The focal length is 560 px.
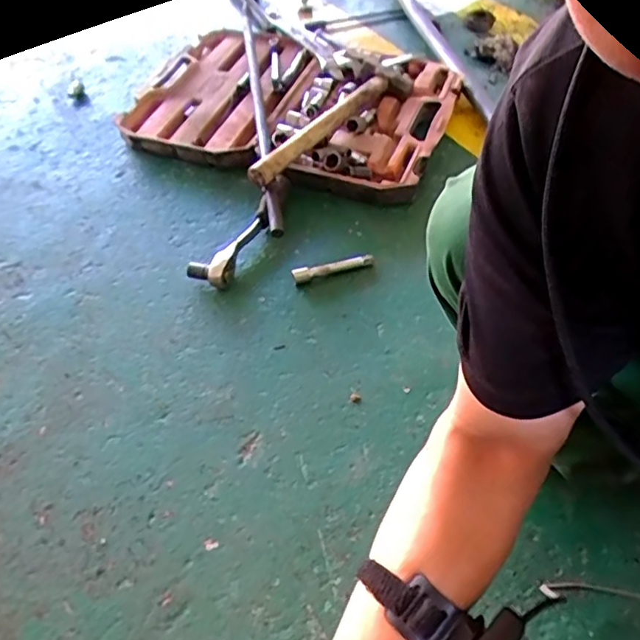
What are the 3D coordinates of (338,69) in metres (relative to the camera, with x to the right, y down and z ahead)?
(0.036, -0.493, 1.114)

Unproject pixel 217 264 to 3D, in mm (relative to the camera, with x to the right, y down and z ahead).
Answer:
(-148, -80, 817)

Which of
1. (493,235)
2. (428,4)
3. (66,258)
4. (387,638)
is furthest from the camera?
(428,4)

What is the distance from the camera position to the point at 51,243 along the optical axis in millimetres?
887

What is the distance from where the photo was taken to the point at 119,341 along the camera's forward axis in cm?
77.6

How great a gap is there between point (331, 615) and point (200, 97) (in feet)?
3.09

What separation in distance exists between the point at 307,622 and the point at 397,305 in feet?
1.39

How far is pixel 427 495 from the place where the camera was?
1.257 feet

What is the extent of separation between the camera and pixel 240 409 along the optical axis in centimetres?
70.9

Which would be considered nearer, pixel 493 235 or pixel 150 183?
pixel 493 235

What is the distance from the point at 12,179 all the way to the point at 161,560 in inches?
28.02

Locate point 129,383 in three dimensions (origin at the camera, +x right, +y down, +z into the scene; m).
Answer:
(-0.248, 0.083, 0.735)

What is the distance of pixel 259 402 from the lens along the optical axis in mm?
718

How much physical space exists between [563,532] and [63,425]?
59.6cm

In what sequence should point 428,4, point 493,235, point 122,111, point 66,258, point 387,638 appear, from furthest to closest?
1. point 428,4
2. point 122,111
3. point 66,258
4. point 387,638
5. point 493,235

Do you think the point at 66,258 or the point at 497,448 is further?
the point at 66,258

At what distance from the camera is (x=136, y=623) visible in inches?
22.18

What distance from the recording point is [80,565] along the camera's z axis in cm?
60.5

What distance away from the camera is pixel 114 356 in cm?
76.4

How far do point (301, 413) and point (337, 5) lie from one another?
114.0cm

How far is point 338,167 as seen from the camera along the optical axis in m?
0.92

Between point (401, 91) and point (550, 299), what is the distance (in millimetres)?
867

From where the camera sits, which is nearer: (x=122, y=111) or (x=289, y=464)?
(x=289, y=464)
